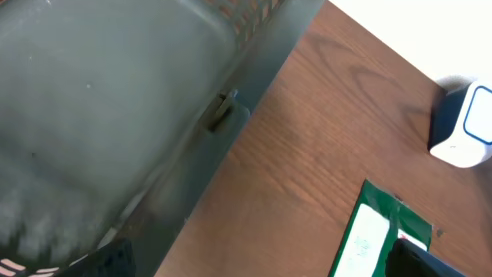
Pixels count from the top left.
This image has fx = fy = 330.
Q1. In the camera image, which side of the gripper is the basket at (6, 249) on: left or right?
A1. left

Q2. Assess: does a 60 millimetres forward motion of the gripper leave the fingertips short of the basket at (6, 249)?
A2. Yes

